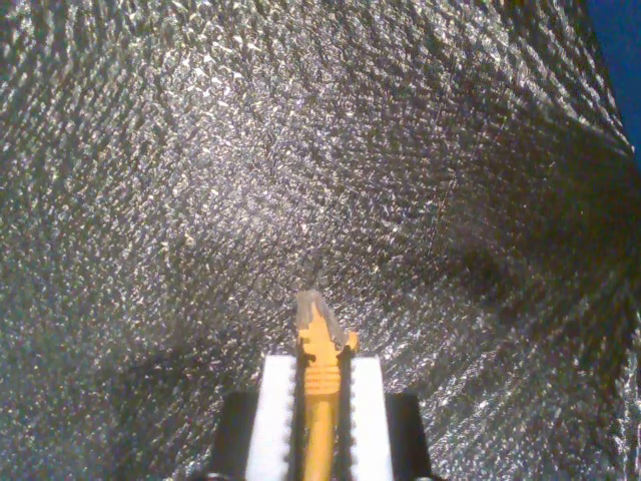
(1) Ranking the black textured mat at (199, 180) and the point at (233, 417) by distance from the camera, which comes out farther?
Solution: The black textured mat at (199, 180).
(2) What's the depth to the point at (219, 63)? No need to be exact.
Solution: 33 centimeters or so.
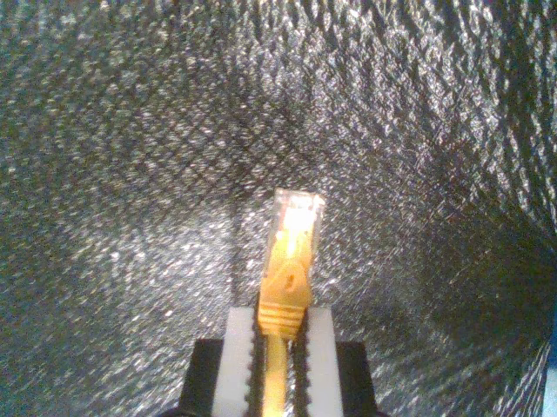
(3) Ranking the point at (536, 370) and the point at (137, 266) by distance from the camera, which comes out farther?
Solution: The point at (536, 370).
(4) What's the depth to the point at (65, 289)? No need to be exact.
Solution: 28 centimeters or so.
